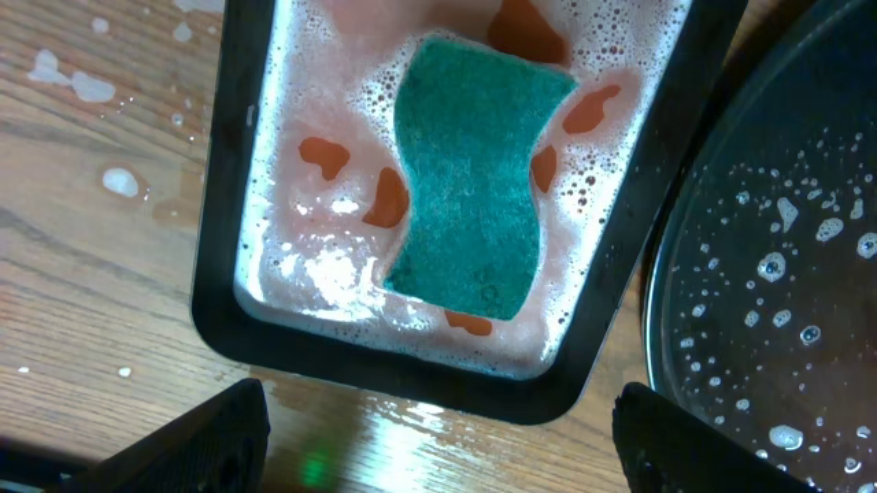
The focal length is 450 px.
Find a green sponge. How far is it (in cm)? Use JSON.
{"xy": [480, 100], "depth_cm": 18.1}
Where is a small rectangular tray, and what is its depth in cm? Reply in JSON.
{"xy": [515, 401], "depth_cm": 23.5}
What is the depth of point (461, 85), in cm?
18.0
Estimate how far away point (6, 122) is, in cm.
21.3
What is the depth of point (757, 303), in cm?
24.0
